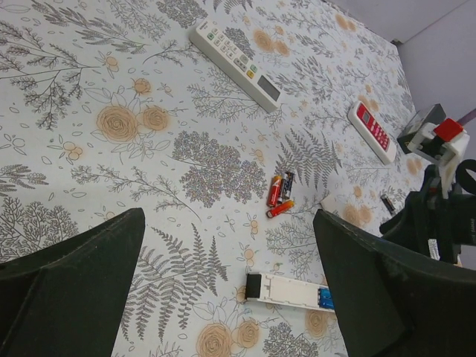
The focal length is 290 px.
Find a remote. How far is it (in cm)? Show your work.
Location: (207, 37)
Opposite edges: (197, 26), (278, 107)
Apparent span = sqrt((278 - 197)^2 + (107 - 26)^2) = 115 px
True span ≈ 14.7 cm
Depth = focal length * true span / apparent span = 290 * 14.7 / 115 = 37.1 cm
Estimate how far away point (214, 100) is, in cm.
36.9
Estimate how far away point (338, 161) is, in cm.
48.1
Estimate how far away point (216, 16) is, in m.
0.415
